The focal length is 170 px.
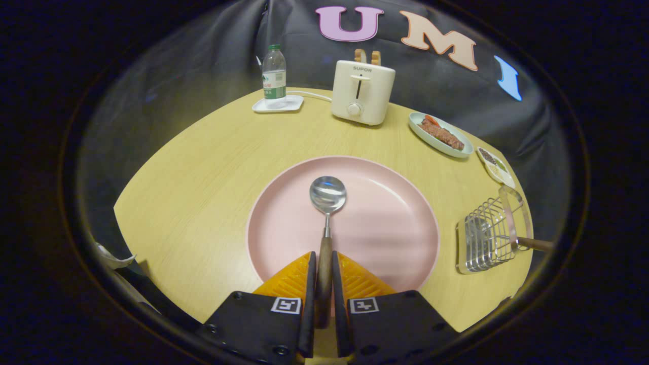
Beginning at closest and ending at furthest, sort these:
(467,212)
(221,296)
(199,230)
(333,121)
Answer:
(221,296)
(199,230)
(467,212)
(333,121)

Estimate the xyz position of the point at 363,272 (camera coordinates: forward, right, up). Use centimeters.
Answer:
(10.5, 2.6, -7.0)

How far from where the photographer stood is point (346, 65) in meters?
0.246

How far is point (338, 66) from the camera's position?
258mm

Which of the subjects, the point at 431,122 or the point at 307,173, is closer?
the point at 307,173

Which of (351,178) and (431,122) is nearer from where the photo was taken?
(351,178)

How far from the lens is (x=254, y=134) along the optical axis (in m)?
0.317

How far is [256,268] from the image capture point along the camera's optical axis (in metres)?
0.120

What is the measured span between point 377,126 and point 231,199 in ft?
1.189

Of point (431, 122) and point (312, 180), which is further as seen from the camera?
point (431, 122)

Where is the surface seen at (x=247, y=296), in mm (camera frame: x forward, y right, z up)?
(61, -42, -65)

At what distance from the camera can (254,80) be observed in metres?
0.645

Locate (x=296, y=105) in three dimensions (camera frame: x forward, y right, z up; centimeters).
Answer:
(41.9, -9.1, 27.9)

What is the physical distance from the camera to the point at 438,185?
0.256m

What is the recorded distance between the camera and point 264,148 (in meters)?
0.284

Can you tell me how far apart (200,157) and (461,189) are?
1.749 ft

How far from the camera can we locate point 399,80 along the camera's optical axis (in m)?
0.506

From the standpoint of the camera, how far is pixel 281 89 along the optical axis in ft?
1.187

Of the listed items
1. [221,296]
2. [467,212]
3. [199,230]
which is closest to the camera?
[221,296]

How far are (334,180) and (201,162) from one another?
10.23 inches

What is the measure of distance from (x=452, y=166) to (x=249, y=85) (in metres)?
0.983

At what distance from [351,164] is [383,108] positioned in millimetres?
205

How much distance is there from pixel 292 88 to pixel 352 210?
66.7 cm
